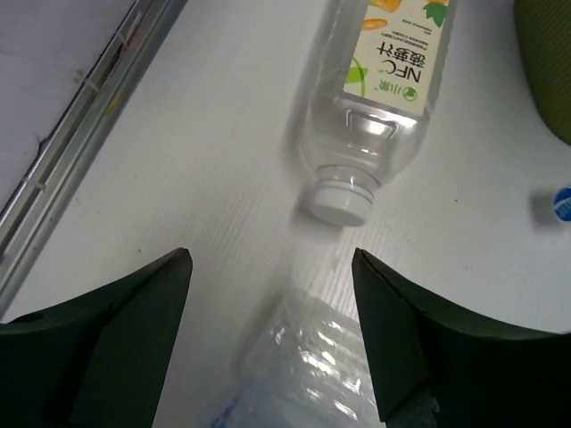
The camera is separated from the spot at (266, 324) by 250 millimeters.
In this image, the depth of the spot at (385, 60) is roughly 214 millimeters.
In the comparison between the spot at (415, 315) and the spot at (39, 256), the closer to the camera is the spot at (415, 315).
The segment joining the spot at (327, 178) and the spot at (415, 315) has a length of 152 millimeters.
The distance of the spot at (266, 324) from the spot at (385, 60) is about 193 millimeters.
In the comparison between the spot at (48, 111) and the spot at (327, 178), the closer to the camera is the spot at (327, 178).
